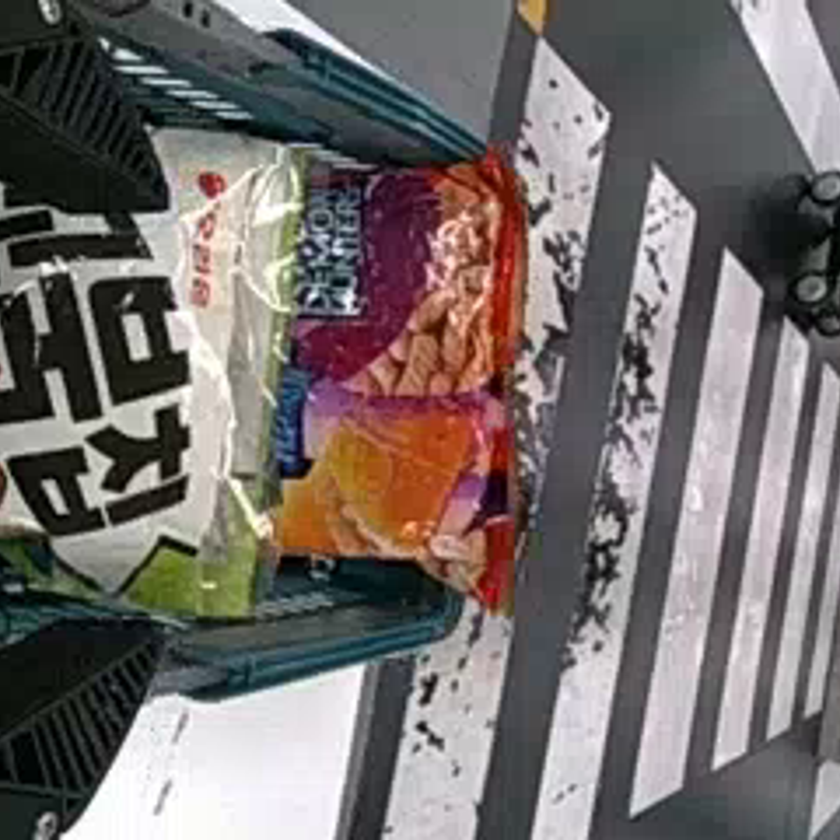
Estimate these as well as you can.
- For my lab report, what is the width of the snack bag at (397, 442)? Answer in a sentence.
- Measured across, the snack bag at (397, 442) comes to 3.2 inches.
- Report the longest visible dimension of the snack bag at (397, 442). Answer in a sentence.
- End to end, the snack bag at (397, 442) spans about 5.5 inches.
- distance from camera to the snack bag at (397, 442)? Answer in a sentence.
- The range from the camera to the snack bag at (397, 442) is 10.8 inches.
